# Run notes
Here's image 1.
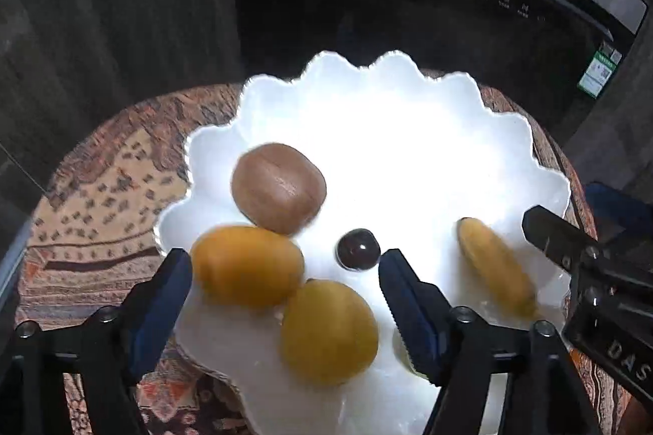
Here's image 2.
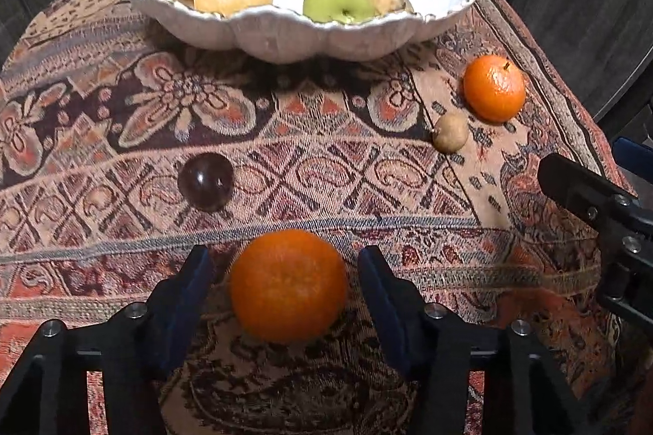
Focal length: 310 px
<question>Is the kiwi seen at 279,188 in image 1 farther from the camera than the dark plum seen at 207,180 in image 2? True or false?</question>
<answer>True.</answer>
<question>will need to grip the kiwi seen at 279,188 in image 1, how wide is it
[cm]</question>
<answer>6.2</answer>
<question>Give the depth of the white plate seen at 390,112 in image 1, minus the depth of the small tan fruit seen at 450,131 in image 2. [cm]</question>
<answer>8.8</answer>
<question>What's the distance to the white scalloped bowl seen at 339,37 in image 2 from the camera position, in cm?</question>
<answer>14.0</answer>
